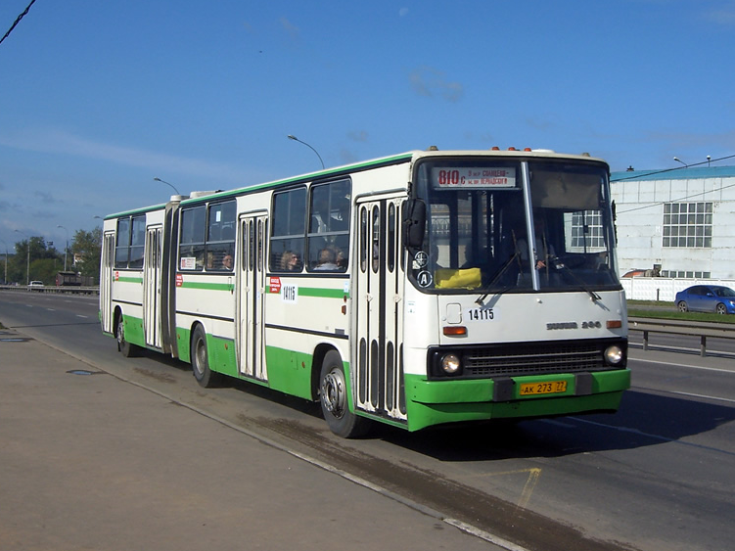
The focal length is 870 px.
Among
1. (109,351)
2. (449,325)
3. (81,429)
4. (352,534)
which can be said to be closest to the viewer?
(352,534)

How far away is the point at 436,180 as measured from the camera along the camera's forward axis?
837 cm

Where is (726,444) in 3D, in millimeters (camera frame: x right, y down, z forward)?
(3997, 1884, 9640)

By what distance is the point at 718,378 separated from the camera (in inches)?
628

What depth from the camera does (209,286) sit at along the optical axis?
554 inches

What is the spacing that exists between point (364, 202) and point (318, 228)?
1.28 metres

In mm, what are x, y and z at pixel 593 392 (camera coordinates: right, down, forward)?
(2237, 1162, 8576)

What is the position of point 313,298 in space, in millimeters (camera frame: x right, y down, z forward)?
(-646, 282, 10414)

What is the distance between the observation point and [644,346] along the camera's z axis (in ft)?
70.8

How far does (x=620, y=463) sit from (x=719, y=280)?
181ft

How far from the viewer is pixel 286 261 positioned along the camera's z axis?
11308mm

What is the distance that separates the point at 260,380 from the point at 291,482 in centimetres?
479

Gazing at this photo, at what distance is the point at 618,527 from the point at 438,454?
2.91m

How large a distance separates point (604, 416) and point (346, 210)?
4591 millimetres

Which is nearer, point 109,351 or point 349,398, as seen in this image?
point 349,398

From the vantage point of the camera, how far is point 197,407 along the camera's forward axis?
1178cm

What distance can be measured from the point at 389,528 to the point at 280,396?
7.58 m

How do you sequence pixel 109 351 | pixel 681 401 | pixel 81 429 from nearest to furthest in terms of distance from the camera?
1. pixel 81 429
2. pixel 681 401
3. pixel 109 351

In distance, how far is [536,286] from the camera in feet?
27.8

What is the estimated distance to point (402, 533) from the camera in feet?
19.7

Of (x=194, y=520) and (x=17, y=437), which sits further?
(x=17, y=437)

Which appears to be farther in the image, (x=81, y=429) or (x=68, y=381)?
(x=68, y=381)

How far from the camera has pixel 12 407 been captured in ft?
36.5
